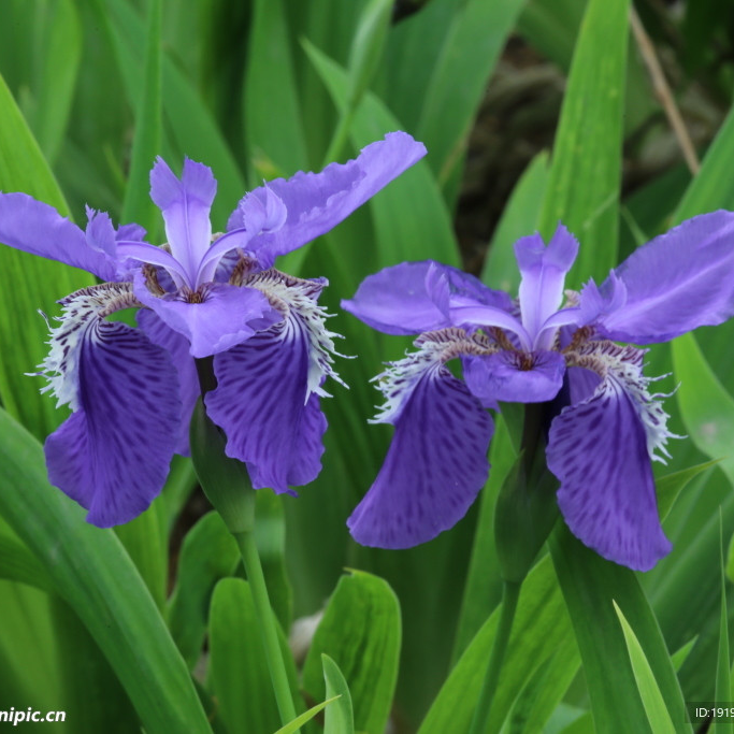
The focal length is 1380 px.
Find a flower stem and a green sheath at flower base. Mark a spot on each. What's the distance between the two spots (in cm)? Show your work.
Flower stem: at (265, 624), depth ≈ 30.2 cm
Green sheath at flower base: at (526, 502), depth ≈ 30.0 cm
Difference across the image ≈ 6.3 cm
Depth difference = 30.2 − 30.0 = 0.2 cm
Straight-line distance = √(difference across the image² + depth difference²) = √(6.3² + 0.2²) = 6.3 cm
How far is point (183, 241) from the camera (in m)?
0.30
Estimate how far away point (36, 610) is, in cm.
44.9
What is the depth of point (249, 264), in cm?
30.3
